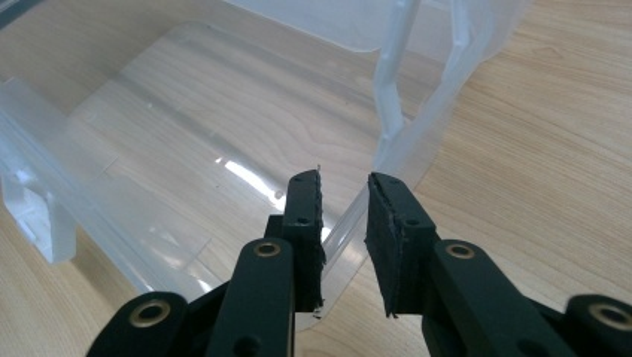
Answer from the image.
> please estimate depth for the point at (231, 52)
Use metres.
0.309 m.
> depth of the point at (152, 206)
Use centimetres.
24.1 cm.
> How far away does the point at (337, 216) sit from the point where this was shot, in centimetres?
21.4 cm.
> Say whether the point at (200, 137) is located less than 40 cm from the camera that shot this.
Yes.
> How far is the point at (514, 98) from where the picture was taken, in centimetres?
23.6 cm.
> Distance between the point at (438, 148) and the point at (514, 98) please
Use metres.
0.071 m.
